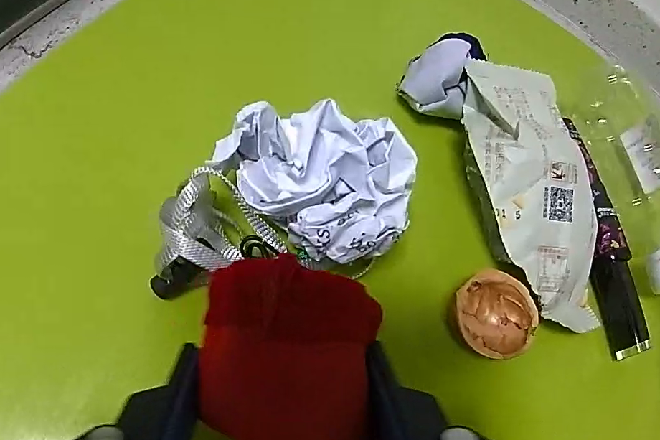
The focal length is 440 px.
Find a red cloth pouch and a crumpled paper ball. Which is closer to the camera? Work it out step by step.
Red cloth pouch: pixel (290, 356), depth ≈ 9.5 cm
Crumpled paper ball: pixel (321, 181), depth ≈ 12.6 cm
Comparison: 9.5 < 12.6
Closer: red cloth pouch
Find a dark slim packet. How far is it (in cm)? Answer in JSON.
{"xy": [616, 276], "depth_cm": 16.1}
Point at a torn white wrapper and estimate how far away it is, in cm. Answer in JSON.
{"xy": [529, 191], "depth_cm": 15.0}
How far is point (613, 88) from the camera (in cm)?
18.2
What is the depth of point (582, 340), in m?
0.161
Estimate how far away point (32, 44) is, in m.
0.193
